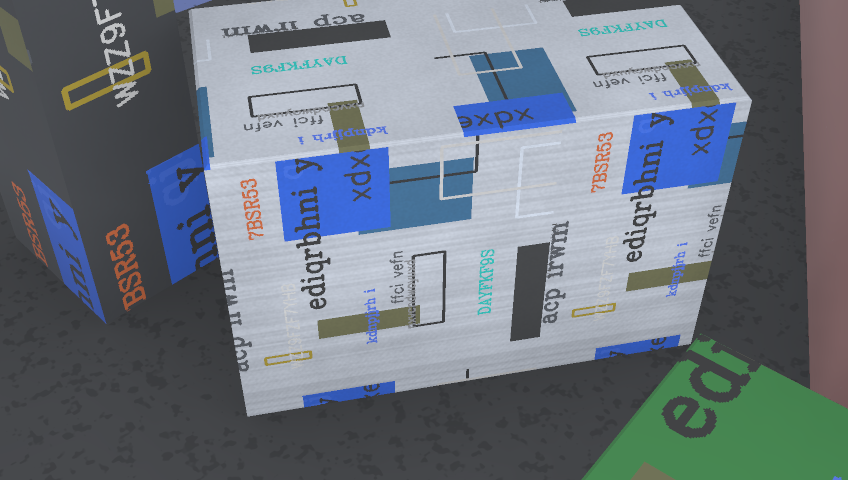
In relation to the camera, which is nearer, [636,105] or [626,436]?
[626,436]

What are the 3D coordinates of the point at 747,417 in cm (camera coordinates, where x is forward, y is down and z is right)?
(20.1, 3.3, 6.0)

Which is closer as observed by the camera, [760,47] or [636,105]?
[636,105]

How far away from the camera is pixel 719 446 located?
0.196m

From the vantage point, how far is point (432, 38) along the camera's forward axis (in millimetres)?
250

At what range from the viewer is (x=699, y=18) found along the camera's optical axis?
41.0 centimetres

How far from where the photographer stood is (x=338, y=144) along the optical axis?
0.221 meters

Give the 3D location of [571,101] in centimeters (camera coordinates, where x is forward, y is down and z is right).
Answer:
(23.2, -3.0, 3.2)

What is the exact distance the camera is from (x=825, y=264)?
0.930 ft

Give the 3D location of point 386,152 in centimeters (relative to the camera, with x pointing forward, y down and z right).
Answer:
(22.2, -1.8, -0.8)

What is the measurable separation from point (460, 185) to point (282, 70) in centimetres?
4.8

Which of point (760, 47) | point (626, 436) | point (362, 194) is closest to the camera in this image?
point (626, 436)

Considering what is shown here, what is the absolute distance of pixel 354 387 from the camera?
10.63 inches

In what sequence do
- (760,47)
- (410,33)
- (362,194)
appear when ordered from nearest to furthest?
(362,194) < (410,33) < (760,47)

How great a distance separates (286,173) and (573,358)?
0.330ft

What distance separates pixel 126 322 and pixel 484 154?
122 mm

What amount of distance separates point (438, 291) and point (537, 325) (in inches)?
1.21

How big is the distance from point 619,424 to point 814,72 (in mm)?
155

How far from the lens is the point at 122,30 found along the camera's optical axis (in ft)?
0.816

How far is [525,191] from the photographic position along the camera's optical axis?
0.238 m

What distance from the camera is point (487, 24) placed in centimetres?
25.5

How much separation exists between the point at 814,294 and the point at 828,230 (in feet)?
0.059

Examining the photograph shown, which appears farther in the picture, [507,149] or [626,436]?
[507,149]
